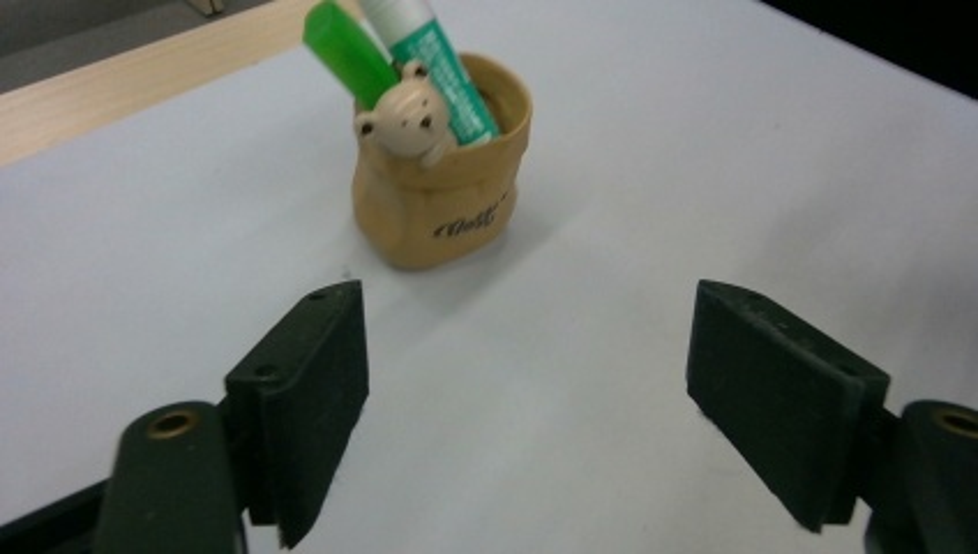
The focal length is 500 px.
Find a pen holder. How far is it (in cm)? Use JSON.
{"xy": [432, 208], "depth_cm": 21.9}
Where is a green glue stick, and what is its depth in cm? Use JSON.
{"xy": [337, 40], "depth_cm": 17.8}
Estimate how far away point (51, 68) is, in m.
1.336
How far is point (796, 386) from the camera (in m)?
0.073
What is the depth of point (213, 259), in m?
0.250
